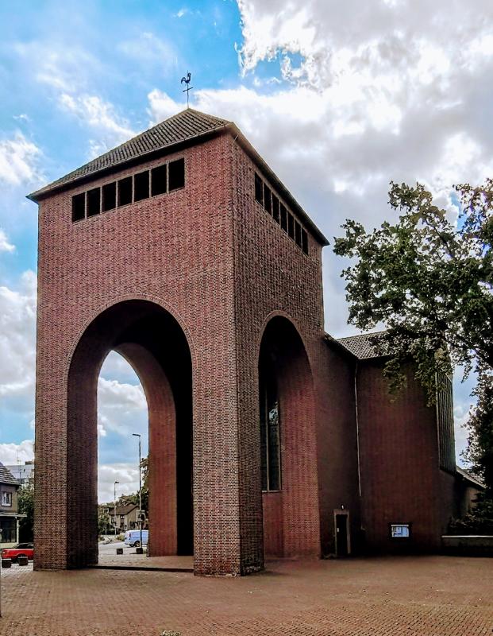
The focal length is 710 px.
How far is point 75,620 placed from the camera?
13352mm

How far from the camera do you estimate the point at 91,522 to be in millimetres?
24234

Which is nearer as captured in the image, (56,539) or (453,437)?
(56,539)

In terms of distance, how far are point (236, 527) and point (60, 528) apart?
21.2 ft

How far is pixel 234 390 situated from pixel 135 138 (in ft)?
38.7

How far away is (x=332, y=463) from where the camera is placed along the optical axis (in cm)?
2995

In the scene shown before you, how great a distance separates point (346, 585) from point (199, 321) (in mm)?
8916

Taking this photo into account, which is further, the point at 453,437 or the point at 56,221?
the point at 453,437

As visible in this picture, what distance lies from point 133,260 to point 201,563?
400 inches

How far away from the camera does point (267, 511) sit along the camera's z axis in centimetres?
2873

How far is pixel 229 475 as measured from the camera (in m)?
20.9

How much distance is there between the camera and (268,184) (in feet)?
87.5

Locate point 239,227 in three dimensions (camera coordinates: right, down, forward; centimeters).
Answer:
(-23, -294, 2312)

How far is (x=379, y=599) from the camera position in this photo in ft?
51.2

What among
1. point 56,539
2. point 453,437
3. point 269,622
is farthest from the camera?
point 453,437

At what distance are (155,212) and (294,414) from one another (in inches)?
396

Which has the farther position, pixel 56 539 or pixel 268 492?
pixel 268 492

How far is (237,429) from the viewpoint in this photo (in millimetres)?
21047

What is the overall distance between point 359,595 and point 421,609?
6.89 ft

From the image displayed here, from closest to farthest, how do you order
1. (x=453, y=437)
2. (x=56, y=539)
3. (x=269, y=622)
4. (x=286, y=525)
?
(x=269, y=622) < (x=56, y=539) < (x=286, y=525) < (x=453, y=437)

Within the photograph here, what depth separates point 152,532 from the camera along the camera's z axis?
29359 mm

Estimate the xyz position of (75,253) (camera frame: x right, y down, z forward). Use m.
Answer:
(-6.25, -2.36, 25.80)

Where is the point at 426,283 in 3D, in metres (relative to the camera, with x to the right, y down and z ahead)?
(6.55, -1.26, 25.75)
